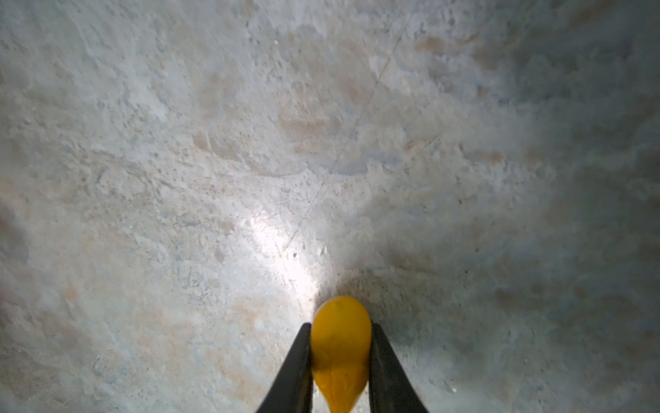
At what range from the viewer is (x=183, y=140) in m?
0.096

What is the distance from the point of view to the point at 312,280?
98 mm

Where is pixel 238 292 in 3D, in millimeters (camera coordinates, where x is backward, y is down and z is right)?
(-105, 38, -46)

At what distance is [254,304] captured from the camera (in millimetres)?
105

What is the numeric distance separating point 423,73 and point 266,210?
0.244 feet

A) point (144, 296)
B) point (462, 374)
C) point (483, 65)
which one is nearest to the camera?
point (483, 65)

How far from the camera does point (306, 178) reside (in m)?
0.091

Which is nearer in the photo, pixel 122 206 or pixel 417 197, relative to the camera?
pixel 417 197

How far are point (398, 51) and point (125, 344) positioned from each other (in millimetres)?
184

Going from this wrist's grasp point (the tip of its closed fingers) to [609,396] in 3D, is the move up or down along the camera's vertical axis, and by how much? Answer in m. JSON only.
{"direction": "down", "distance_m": 0.017}

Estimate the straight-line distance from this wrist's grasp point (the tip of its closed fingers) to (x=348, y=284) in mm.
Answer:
20

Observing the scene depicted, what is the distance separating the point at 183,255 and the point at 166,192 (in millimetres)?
28

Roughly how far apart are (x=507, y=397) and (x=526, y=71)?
114mm

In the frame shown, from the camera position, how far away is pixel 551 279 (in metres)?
0.082

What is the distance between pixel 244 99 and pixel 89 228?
0.101 meters

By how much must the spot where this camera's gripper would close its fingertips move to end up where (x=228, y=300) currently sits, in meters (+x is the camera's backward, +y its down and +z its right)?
(-0.013, -0.008, -0.050)

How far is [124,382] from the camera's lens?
12.8 centimetres

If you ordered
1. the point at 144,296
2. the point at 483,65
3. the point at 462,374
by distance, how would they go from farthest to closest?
the point at 144,296 > the point at 462,374 > the point at 483,65

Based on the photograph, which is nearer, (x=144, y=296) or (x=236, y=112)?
(x=236, y=112)

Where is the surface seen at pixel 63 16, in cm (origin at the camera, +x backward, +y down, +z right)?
(-9.5, -7.1, -11.3)

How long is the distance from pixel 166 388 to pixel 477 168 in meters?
0.180

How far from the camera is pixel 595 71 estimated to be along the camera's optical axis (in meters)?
0.070

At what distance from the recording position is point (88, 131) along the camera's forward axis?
10.3cm

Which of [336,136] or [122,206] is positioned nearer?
[336,136]

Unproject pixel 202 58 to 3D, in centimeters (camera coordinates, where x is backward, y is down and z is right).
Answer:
(-8.9, -5.2, -5.2)

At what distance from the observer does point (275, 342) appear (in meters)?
0.107

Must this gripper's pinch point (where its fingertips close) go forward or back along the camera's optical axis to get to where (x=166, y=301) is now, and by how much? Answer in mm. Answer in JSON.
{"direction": "forward", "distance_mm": 19}
